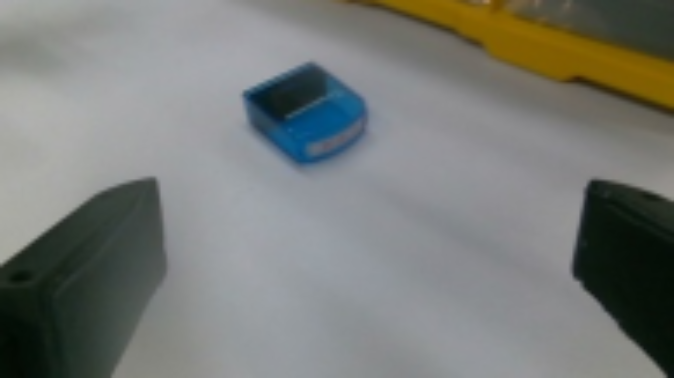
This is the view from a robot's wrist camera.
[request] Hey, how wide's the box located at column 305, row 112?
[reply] around 5.5 cm
